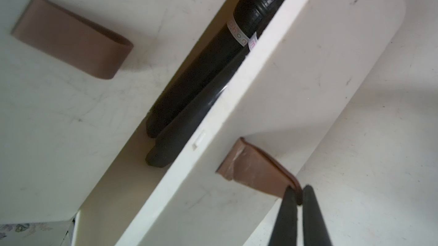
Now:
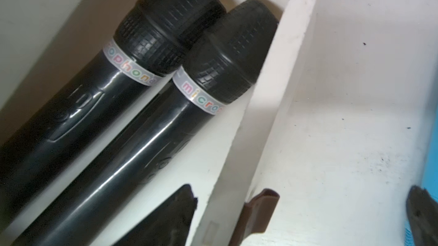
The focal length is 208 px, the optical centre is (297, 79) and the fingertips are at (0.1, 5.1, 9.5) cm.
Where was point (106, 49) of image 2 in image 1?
[228, 23]
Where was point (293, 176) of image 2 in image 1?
[378, 165]
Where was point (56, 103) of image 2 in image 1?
[198, 61]
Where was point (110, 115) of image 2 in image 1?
[220, 68]
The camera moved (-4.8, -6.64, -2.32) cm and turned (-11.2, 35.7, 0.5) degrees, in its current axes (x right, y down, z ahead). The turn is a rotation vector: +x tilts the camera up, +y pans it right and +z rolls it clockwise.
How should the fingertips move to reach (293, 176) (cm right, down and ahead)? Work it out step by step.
Match in image 1: (378, 165)
Lens distortion: small
With the camera's turn undone = (378, 165) rotated by (11.2, -35.7, -0.5) degrees = (243, 117)
Shift in y = 117 - 176 = -59 px
Pixels from centre = 117 - 79 = 38 px
Depth = (focal length * move down - pixels from centre * move ahead) / shift = (208 * (-6.64) - 38 * (-2.32)) / (-59) = (-1381.12 - (-88.16)) / (-59) = -1292.96 / (-59) = 21.9 cm
Right of the camera ~ -0.4 cm
Down from the camera ~ 9.6 cm
From the fingertips = (right, down, depth) - fingertips = (-0.4, 9.6, 21.9) - (0.1, 5.1, 9.5) = (-0.5, 4.5, 12.4) cm
Between the fingers? no
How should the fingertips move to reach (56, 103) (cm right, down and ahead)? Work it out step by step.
Match in image 1: (198, 61)
Lens distortion: small
With the camera's turn undone = (198, 61) rotated by (11.2, -35.7, -0.5) degrees = (-101, -17)
Shift in x = -101 - 56 = -157 px
Pixels from centre = -101 - 297 = -398 px
Depth = (focal length * move right - pixels from centre * move ahead) / shift = (208 * (-4.8) - (-398) * (-2.32)) / (-157) = (-998.4 - 923.36) / (-157) = -1921.76 / (-157) = 12.2 cm
Right of the camera = (x - centre x) * depth / focal length = (56 - 297) * 12.2 / 208 = -14.1 cm
Down from the camera = (y - centre y) * depth / focal length = (103 - 79) * 12.2 / 208 = 1.4 cm
From the fingertips = (right, down, depth) - fingertips = (-14.1, 1.4, 12.2) - (0.1, 5.1, 9.5) = (-14.2, -3.7, 2.7) cm
Between the fingers? no
